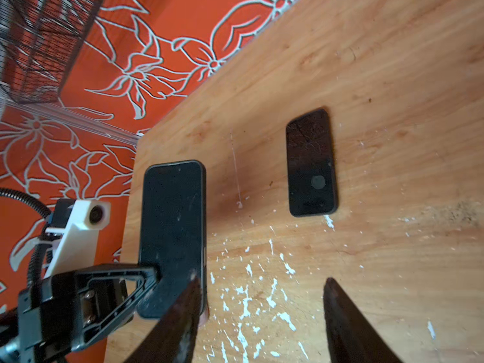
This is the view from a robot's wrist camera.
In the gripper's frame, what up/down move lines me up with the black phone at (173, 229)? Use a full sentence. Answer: For the arm to point straight at the black phone at (173, 229), its up/down shift in the gripper's own frame is 7.4 cm down.
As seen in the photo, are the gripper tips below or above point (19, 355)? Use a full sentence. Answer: In the photo, the gripper tips are above point (19, 355).
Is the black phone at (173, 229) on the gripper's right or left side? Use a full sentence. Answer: The black phone at (173, 229) lies to the gripper's left.
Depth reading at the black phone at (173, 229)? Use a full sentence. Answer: The distance between the lens and the black phone at (173, 229) is 23.3 cm.
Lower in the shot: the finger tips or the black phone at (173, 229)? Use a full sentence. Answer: In the shot, the finger tips appear lower than the black phone at (173, 229).
